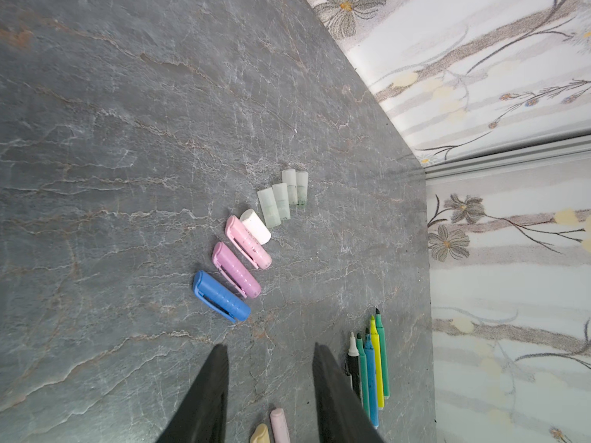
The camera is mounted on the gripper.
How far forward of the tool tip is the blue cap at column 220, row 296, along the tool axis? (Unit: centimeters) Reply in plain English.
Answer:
Depth-wise, along the approach, the blue cap at column 220, row 296 lies in front of the fingers by 9.2 cm.
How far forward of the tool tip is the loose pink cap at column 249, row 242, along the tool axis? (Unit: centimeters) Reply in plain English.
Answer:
Depth-wise, along the approach, the loose pink cap at column 249, row 242 lies in front of the fingers by 13.2 cm.
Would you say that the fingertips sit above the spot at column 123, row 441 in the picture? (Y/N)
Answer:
Y.
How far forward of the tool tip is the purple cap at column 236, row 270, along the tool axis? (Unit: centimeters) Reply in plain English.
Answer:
Depth-wise, along the approach, the purple cap at column 236, row 270 lies in front of the fingers by 11.2 cm.
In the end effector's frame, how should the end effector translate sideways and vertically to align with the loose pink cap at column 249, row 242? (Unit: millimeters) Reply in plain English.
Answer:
To center the loose pink cap at column 249, row 242 on the tool axis, the gripper moves 18 mm to the left and 41 mm down.
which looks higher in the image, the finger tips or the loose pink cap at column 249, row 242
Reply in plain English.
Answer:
In the image, the loose pink cap at column 249, row 242 appears higher than the finger tips.
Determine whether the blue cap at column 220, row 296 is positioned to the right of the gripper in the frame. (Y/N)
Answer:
N
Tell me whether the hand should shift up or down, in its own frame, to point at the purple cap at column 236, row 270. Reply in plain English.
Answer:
In the gripper's own frame, pointing straight at the purple cap at column 236, row 270 requires the gripper to move down.
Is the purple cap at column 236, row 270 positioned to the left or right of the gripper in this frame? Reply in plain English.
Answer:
Relative to the gripper, the purple cap at column 236, row 270 is on the left.
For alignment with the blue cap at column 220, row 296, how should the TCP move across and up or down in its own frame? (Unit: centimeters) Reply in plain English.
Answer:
Aligning the claw with the blue cap at column 220, row 296 in the gripper's own frame takes 3.9 cm to the left and 6.1 cm down.
